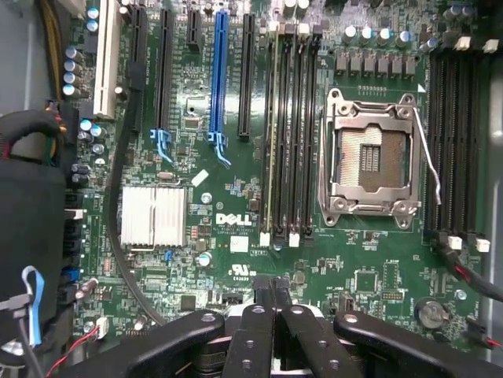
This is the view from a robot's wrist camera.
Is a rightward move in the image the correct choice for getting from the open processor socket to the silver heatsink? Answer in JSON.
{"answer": "no"}
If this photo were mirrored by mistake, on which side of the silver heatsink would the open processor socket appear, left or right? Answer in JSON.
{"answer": "left"}
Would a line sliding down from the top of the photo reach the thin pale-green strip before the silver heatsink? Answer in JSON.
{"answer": "yes"}
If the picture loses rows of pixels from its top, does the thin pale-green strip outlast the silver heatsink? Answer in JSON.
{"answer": "no"}
